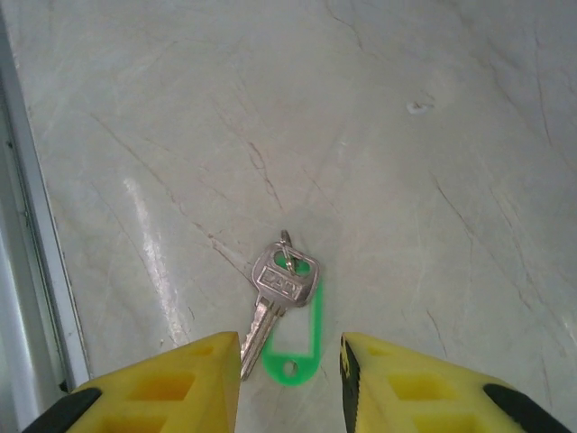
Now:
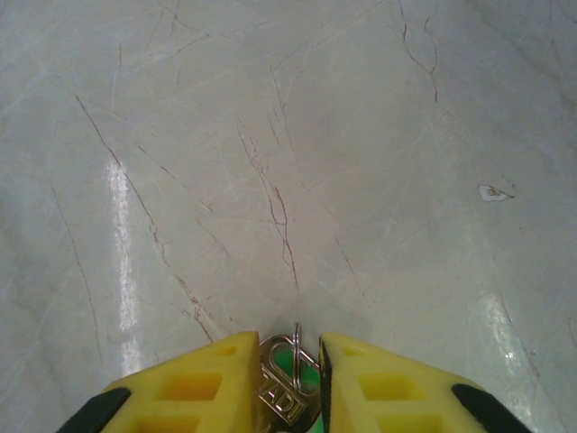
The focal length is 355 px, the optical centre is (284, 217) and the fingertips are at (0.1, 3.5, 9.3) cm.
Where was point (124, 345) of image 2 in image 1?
[169, 277]
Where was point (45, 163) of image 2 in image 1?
[82, 166]
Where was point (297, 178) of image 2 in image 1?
[266, 132]
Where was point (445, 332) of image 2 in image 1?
[398, 217]
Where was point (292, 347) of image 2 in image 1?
[285, 250]
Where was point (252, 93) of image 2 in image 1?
[218, 77]
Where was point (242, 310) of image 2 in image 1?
[246, 234]
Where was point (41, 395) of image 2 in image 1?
[122, 321]
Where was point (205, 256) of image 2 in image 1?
[211, 204]
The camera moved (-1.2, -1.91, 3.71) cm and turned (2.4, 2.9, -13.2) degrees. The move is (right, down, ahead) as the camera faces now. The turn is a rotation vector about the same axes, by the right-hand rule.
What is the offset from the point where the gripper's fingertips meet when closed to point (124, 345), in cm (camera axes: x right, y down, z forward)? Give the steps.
In image 1: (169, 277)
Lens distortion: small
Without the rotation = (169, 277) rotated by (-2.4, -2.9, 13.2) degrees = (135, 263)
Parallax in y = 263 - 345 = -82 px
Pixels from centre = 263 - 217 = 46 px
Depth = (focal length * move down - pixels from centre * move ahead) / parallax = (355 * (-1.91) - 46 * 3.71) / (-82) = (-678.05 - 170.66) / (-82) = -848.71 / (-82) = 10.4 cm
Right of the camera = (x - centre x) * depth / focal length = (124 - 284) * 10.4 / 355 = -4.7 cm
Down from the camera = (y - centre y) * depth / focal length = (345 - 217) * 10.4 / 355 = 3.7 cm
Offset = (right, down, depth) - fingertips = (-4.7, 3.7, 10.4) - (0.1, 3.5, 9.3) = (-4.8, 0.2, 1.1) cm
Between the fingers? maybe
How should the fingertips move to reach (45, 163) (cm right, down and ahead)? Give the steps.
In image 1: (82, 166)
Lens distortion: small
Without the rotation = (82, 166) rotated by (-2.4, -2.9, 13.2) degrees = (75, 132)
Parallax in y = 132 - 163 = -31 px
Pixels from centre = 132 - 217 = -85 px
Depth = (focal length * move down - pixels from centre * move ahead) / parallax = (355 * (-1.91) - (-85) * 3.71) / (-31) = (-678.05 - (-315.35)) / (-31) = -362.7 / (-31) = 11.7 cm
Right of the camera = (x - centre x) * depth / focal length = (45 - 284) * 11.7 / 355 = -7.9 cm
Down from the camera = (y - centre y) * depth / focal length = (163 - 217) * 11.7 / 355 = -1.8 cm
Offset = (right, down, depth) - fingertips = (-7.9, -1.8, 11.7) - (0.1, 3.5, 9.3) = (-8.0, -5.3, 2.4) cm
Between the fingers? no
